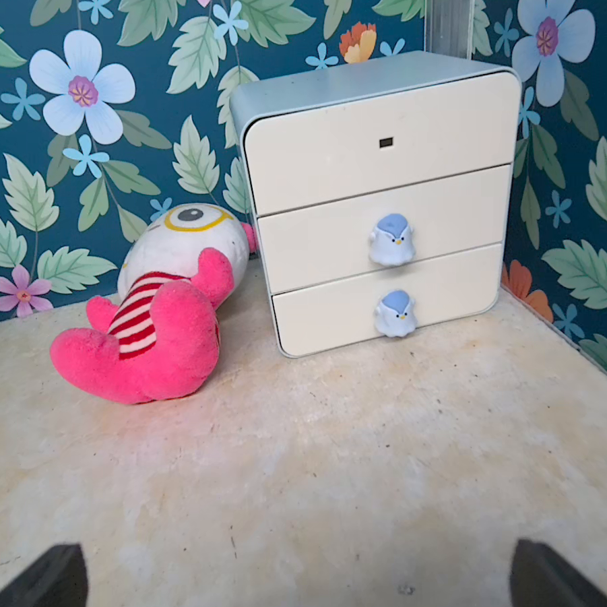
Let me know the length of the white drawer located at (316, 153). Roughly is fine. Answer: 177 mm
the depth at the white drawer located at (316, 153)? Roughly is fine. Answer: 278 mm
